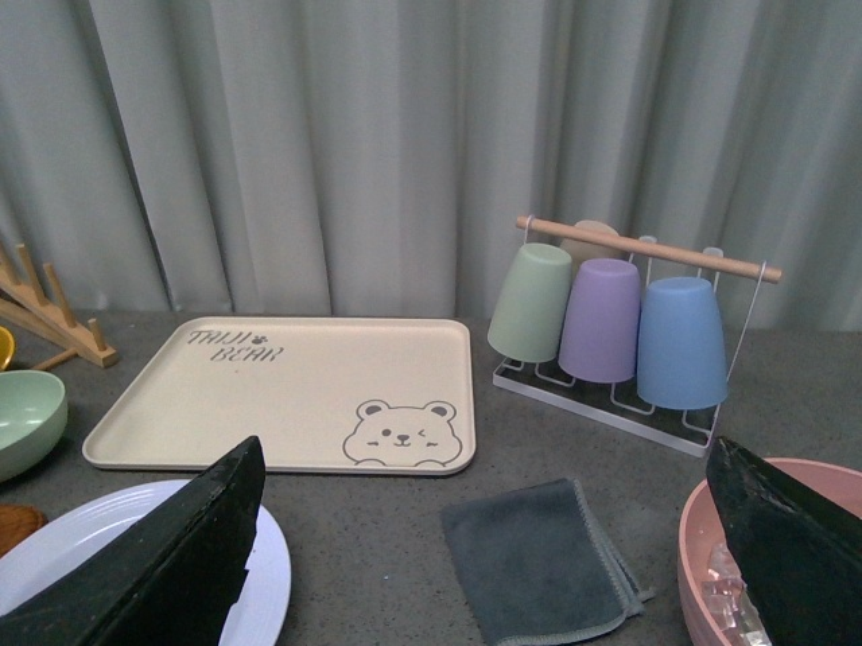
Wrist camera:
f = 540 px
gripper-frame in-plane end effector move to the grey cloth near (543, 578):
right 0.07 m; down 0.28 m
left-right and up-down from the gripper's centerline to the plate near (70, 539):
left 0.28 m; down 0.27 m
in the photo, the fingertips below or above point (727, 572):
above
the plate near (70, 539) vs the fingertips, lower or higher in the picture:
lower
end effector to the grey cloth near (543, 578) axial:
0.17 m
